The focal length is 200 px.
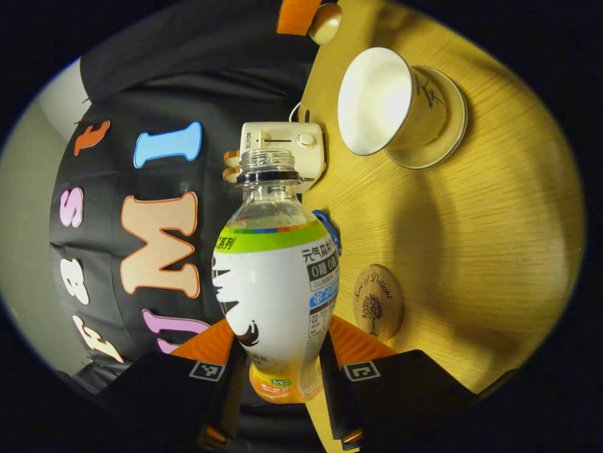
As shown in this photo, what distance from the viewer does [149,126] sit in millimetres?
550

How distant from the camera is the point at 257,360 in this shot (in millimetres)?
86

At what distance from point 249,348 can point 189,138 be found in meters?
0.786

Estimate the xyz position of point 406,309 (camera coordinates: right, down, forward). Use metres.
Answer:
(0.107, 0.092, 0.165)

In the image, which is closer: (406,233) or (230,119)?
(406,233)

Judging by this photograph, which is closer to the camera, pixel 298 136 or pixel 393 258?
pixel 393 258

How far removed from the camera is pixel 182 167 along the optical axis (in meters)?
0.597

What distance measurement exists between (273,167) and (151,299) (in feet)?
2.534

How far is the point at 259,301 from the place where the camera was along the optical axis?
0.070 metres

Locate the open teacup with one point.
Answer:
[391, 104]

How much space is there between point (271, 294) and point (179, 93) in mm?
981

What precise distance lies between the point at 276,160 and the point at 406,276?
169 mm

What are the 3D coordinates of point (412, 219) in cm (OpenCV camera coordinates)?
(10.6, -0.8, 17.1)

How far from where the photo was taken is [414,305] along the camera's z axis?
0.155 metres

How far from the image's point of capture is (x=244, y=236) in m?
0.077

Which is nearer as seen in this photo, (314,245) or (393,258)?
(314,245)

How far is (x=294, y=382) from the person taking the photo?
92 millimetres

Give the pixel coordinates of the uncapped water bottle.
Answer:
[276,277]

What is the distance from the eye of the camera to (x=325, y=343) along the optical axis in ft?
0.310
